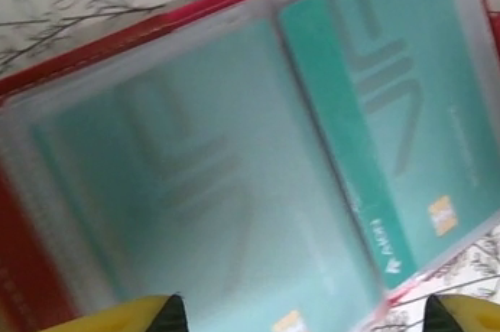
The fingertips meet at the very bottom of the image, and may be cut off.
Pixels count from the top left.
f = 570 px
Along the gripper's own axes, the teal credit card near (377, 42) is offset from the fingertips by 21 mm right, 23 mm up and 77 mm forward.
